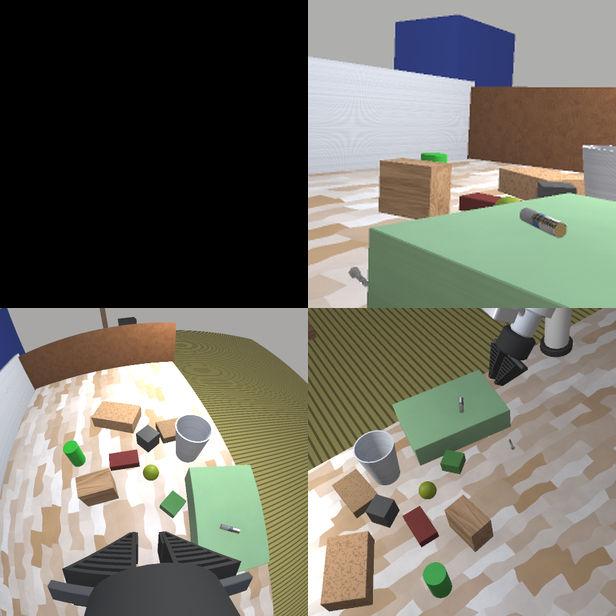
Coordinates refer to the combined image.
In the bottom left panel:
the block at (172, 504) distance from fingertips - 25cm
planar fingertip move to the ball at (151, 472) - right 3cm, up 1cm
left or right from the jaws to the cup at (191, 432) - right
